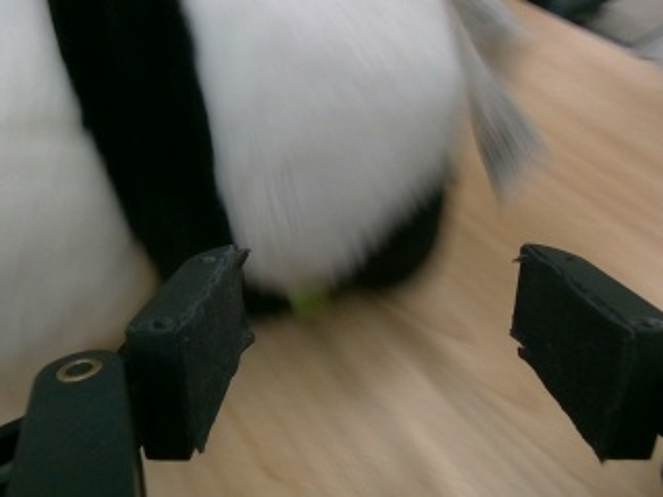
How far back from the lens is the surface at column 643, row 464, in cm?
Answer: 15.9 cm, roughly.
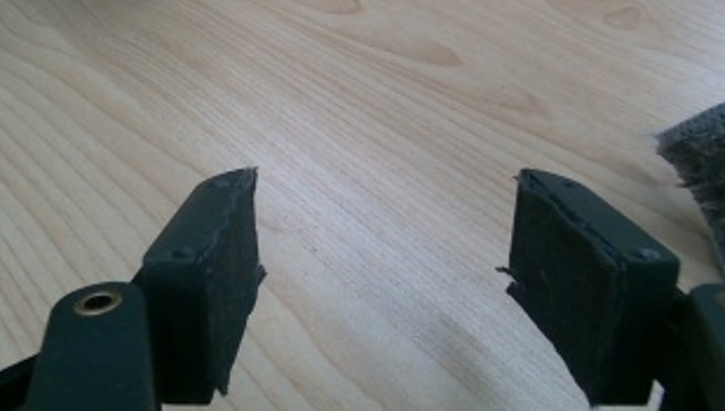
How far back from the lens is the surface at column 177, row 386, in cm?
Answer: 7.1 cm, roughly.
